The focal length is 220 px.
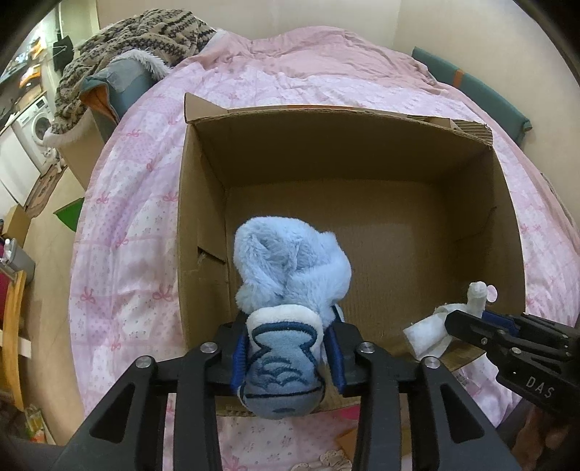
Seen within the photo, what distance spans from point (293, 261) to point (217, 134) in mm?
107

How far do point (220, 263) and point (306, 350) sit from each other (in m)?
0.128

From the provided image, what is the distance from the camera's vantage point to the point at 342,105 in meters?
0.451

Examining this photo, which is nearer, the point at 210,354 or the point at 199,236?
the point at 210,354

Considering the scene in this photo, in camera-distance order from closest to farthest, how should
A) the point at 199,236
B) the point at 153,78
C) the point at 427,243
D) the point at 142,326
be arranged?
the point at 199,236 < the point at 142,326 < the point at 427,243 < the point at 153,78

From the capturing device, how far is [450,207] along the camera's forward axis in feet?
0.743

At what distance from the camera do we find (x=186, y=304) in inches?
4.12

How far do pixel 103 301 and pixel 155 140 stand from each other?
0.856 ft

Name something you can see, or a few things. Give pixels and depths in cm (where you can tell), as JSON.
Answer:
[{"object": "open cardboard box", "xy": [203, 203], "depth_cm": 14.8}, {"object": "patterned knit blanket", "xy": [134, 43]}, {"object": "pink bedspread", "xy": [119, 224], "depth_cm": 23.4}, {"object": "washing machine", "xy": [38, 126]}]

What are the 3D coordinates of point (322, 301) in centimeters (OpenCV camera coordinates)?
(1.5, 2.4, 9.4)

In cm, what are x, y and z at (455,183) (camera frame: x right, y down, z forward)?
(20.7, -7.8, 21.0)

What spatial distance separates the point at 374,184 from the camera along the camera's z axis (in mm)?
229

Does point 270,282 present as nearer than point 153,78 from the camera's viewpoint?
Yes

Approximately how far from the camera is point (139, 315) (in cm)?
19.1

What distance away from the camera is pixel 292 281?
0.093m

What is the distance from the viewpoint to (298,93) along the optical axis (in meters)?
0.515

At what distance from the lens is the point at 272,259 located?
9.5cm

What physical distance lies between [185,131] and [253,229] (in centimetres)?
35.4
